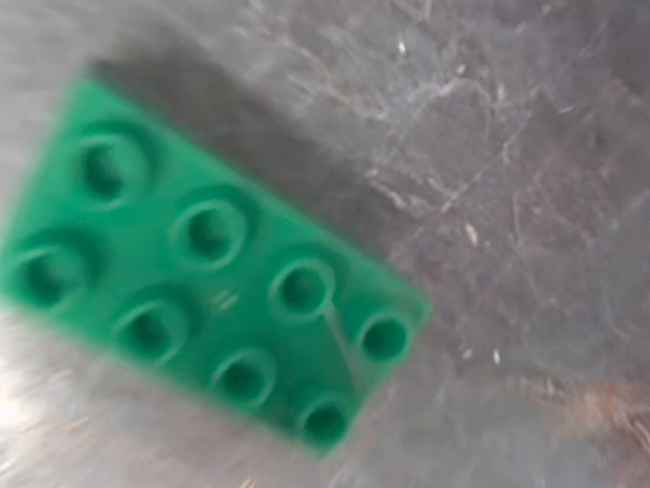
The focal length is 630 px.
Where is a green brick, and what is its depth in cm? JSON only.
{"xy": [155, 251], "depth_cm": 8.9}
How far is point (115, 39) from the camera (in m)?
0.098
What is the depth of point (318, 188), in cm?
11.2
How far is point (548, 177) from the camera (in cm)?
12.0
